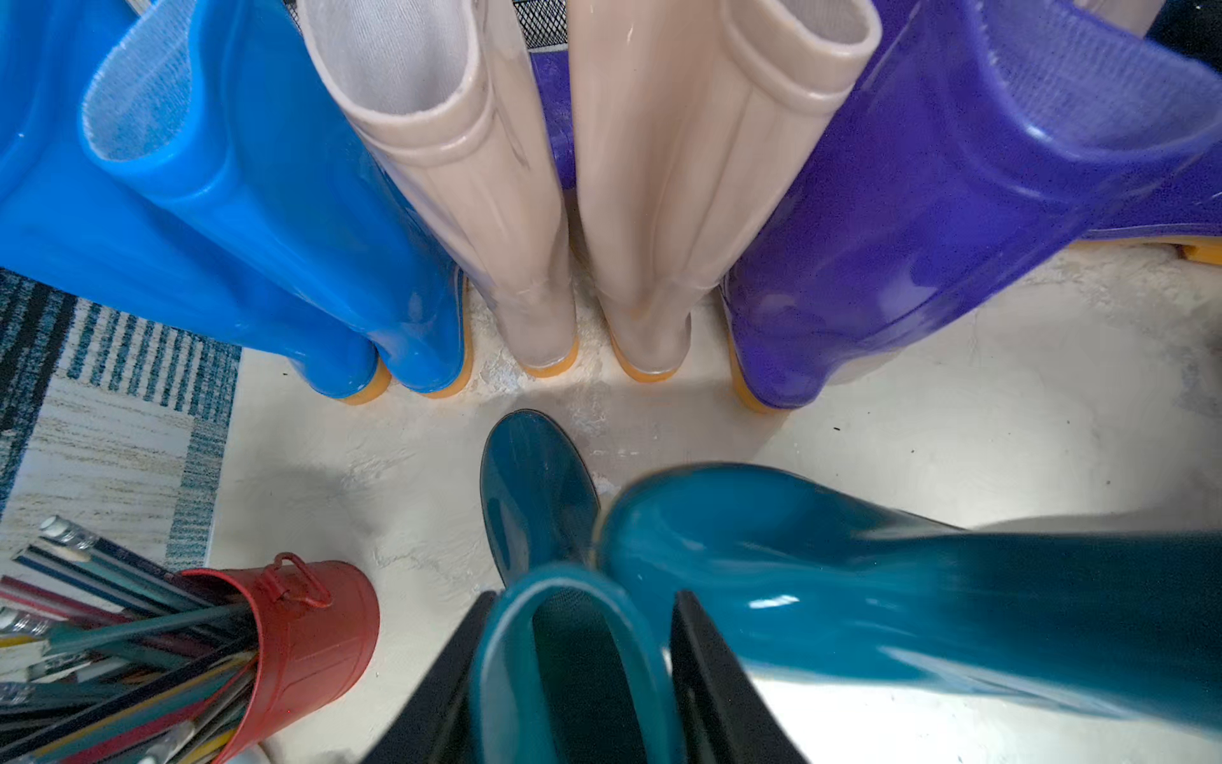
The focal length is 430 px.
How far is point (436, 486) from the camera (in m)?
0.35
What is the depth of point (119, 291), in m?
0.20
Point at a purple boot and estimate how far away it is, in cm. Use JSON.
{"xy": [927, 198], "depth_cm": 13.8}
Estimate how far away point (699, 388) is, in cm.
36.2
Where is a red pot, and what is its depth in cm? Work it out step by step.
Location: (316, 635)
Edge pixels: (274, 559), (301, 717)
Size in pixels = sqrt((301 - 274)**2 + (717 - 559)**2) = 160 px
True size ~ 9.2 cm
Depth = focal length * true size / size in pixels = 430 * 9.2 / 160 = 24.7 cm
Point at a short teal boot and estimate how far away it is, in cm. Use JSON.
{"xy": [539, 488], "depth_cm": 30.3}
